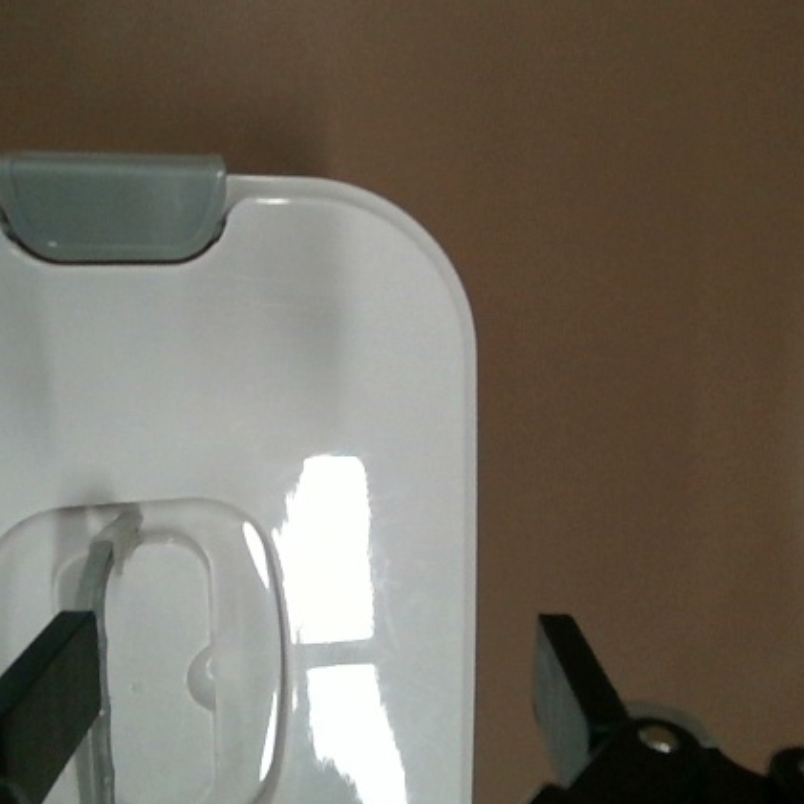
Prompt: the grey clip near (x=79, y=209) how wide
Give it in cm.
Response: 3.1 cm.

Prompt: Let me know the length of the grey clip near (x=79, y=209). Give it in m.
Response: 0.062 m.

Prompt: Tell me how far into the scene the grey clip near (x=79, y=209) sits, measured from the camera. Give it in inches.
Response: 8.3 in.

